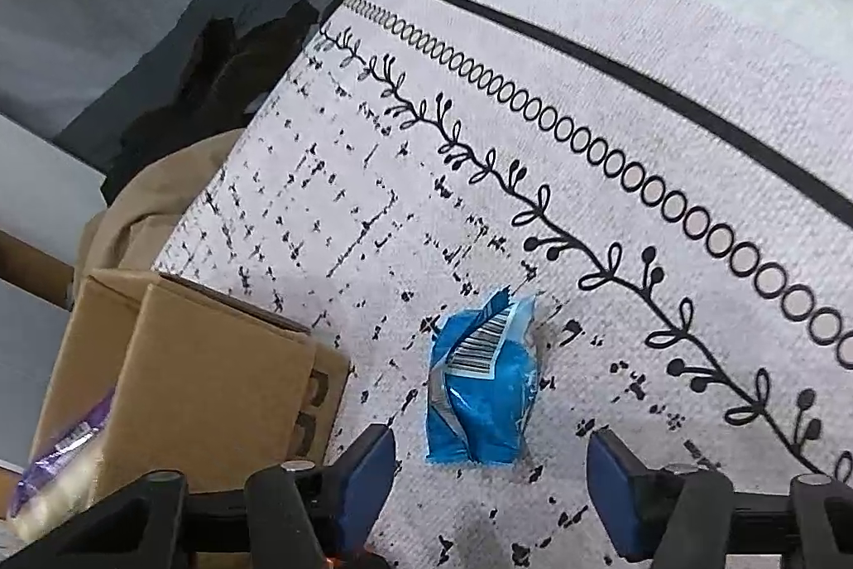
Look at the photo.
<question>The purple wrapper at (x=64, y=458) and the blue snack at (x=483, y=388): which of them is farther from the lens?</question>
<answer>the purple wrapper</answer>
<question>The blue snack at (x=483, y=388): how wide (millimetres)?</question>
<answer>approximately 35 mm</answer>
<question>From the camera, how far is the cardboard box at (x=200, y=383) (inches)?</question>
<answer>approximately 7.6 in</answer>
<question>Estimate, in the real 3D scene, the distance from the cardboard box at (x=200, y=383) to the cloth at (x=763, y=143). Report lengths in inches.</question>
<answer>approximately 7.9 in</answer>
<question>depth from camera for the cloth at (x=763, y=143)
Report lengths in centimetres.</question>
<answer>approximately 17.7 cm</answer>
